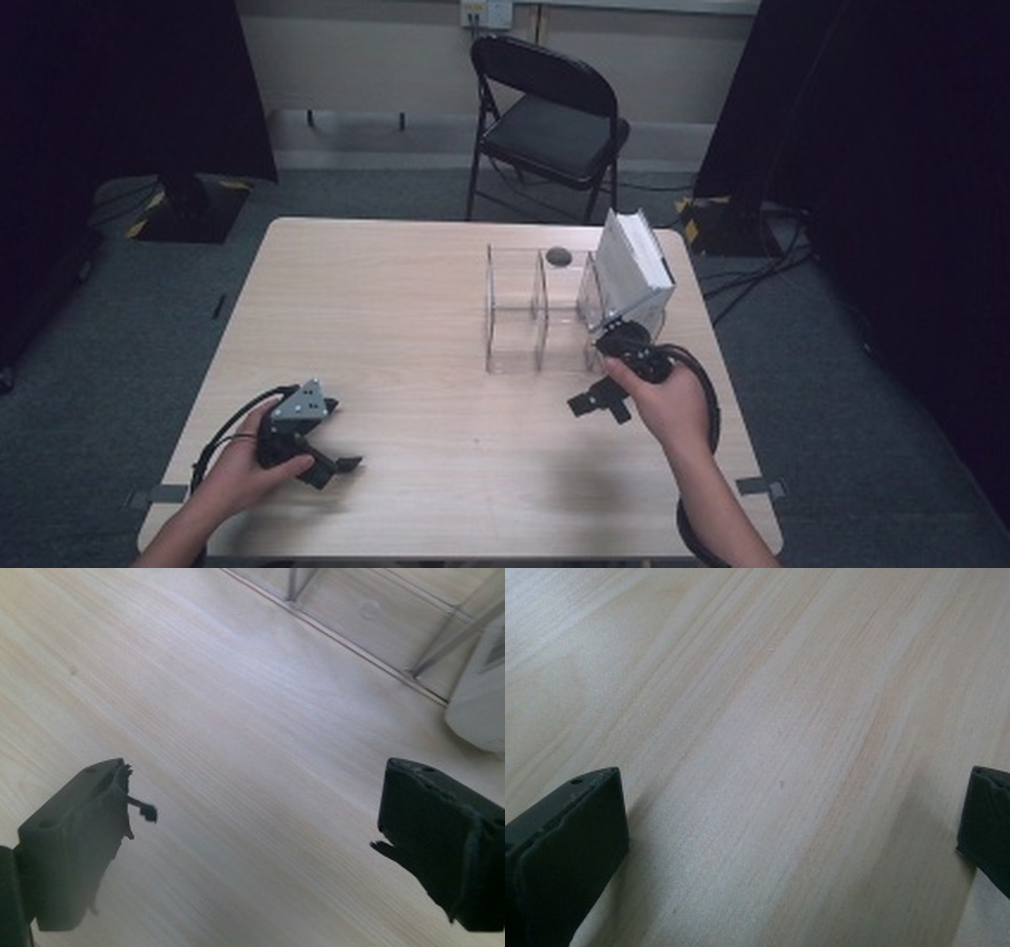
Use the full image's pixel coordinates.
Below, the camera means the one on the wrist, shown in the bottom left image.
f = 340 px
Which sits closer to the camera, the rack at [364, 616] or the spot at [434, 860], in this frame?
Pretty sure it's the spot at [434, 860].
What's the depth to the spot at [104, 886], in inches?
It's roughly 8.1 inches from the lens.
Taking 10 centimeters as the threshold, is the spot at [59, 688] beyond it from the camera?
yes
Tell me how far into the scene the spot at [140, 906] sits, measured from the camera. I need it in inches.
It's 8.0 inches away.
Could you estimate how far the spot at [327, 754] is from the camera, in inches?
7.9 inches.
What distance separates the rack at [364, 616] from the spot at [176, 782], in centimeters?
Close to 14.6 centimeters.
